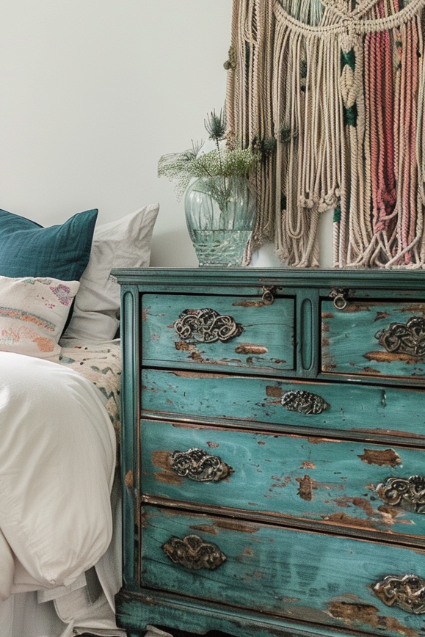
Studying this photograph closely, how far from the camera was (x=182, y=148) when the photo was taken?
2341 millimetres

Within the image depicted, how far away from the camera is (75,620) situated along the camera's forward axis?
1862 mm

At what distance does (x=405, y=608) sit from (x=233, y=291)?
0.76m

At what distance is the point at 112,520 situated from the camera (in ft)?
6.06

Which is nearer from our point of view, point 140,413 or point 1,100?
point 140,413

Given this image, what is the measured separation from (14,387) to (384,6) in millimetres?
1409

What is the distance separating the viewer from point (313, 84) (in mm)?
2122

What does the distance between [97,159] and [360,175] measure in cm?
91

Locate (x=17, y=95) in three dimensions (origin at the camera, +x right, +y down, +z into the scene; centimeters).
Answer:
(-69, -79, 263)

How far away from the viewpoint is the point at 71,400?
5.54 ft

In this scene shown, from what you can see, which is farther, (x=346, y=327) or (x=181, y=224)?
(x=181, y=224)

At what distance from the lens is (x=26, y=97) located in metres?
2.61

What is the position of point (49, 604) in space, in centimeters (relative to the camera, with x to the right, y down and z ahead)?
(-40, 70, 184)

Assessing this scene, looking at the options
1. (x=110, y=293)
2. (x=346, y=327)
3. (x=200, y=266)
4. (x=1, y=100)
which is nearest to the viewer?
(x=346, y=327)

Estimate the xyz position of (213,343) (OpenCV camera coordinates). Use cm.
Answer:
(0, 6, 172)

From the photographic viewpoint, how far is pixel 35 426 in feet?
5.09

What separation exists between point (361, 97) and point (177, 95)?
1.99ft

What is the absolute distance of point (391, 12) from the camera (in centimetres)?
201

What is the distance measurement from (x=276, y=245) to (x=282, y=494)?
0.81 m

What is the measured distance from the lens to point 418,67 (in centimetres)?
199

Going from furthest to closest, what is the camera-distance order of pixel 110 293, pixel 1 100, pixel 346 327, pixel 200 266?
1. pixel 1 100
2. pixel 110 293
3. pixel 200 266
4. pixel 346 327

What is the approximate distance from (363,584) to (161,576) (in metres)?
0.50
